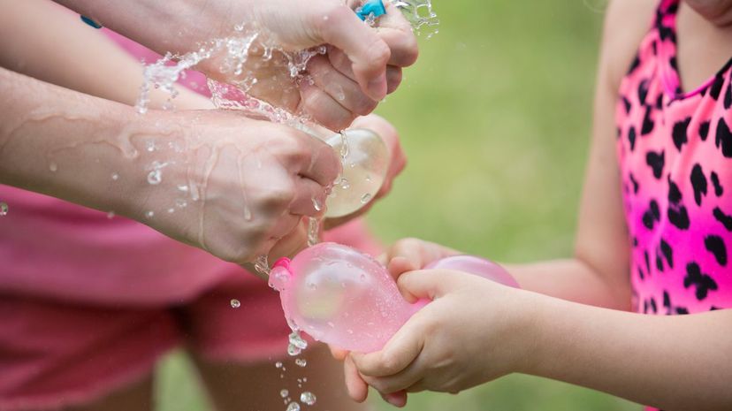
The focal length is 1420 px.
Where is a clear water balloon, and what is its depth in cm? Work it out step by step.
Position in the image: (357, 170)
Opposite edges: (345, 215), (368, 130)
Size in the image = √((368 - 345)² + (215 - 130)²) = 88 px
Physical size ≈ 5.0 cm
Distance = focal length · physical size / size in the image = 1420 · 5.0 / 88 = 80.7 cm
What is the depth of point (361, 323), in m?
0.722
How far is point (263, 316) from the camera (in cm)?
93.4
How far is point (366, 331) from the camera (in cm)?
72.3
